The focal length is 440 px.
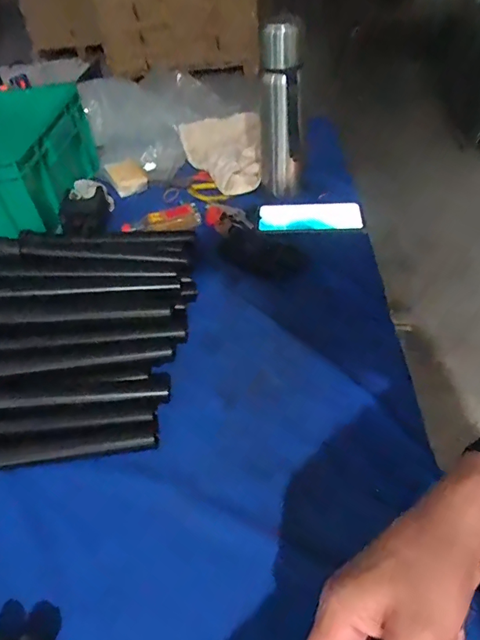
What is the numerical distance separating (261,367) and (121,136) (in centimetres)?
67.0

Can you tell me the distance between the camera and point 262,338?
0.517 m

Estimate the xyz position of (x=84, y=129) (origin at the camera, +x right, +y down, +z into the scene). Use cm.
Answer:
(-28.9, -35.5, 81.6)

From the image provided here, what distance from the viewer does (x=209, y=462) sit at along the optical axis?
1.330 ft

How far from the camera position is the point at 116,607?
0.340m

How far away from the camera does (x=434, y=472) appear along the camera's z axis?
15.49 inches

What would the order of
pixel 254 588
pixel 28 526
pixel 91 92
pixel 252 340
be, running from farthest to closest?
pixel 91 92 > pixel 252 340 > pixel 28 526 > pixel 254 588

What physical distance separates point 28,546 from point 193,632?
0.523ft

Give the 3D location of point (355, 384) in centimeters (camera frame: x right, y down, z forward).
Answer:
(12.0, 6.7, 45.5)

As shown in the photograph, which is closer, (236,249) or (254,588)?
(254,588)

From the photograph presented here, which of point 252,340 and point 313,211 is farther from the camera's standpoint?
point 313,211

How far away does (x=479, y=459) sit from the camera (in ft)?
0.923

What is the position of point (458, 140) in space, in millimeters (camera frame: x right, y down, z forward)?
(1147, -944, 2292)

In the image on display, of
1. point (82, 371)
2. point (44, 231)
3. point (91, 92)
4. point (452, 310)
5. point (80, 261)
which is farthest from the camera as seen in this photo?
point (452, 310)

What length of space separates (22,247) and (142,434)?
322mm

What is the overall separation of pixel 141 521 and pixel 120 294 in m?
0.261

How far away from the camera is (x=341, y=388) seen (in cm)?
45.2

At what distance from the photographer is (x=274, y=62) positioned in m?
0.629

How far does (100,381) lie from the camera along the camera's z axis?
1.527 ft

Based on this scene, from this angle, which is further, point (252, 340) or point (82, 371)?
point (252, 340)

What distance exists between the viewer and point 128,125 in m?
0.894

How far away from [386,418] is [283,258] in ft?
0.855

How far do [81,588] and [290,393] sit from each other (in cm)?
24.9
